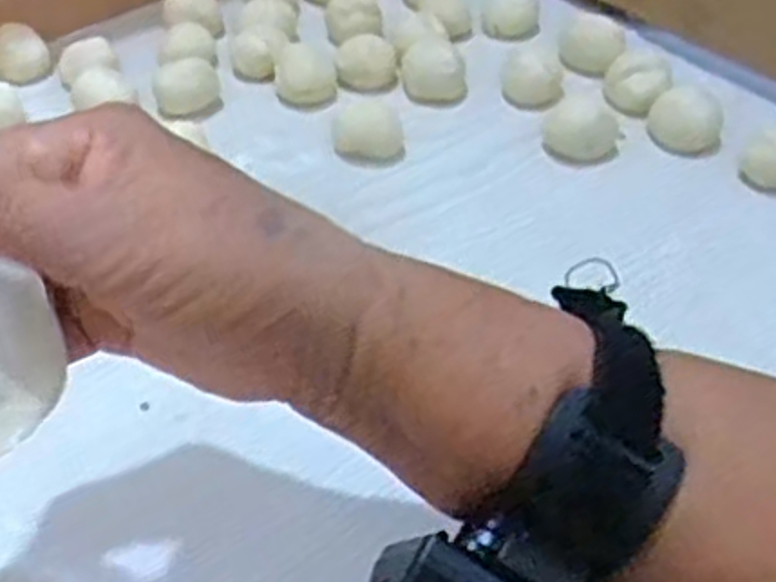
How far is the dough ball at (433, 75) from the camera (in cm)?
52.7
